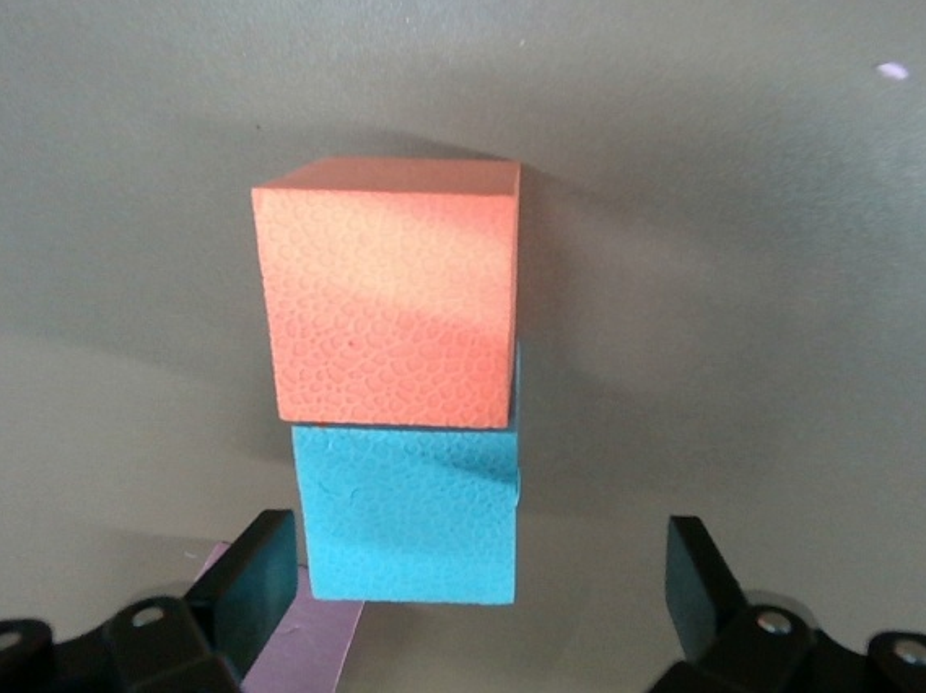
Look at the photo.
<question>If the purple block at (301, 656) were moved to exactly where the orange block at (389, 254) is, would it look smaller in the photo?</question>
<answer>no</answer>
<question>To drag the purple block at (301, 656) toward the middle of the image, which side of it do you hold, right or left?</question>
<answer>right</answer>
<question>With y pointing up, when moving the mouse from the purple block at (301, 656) to the orange block at (389, 254), is the vertical offset negative or positive?</question>
<answer>positive</answer>
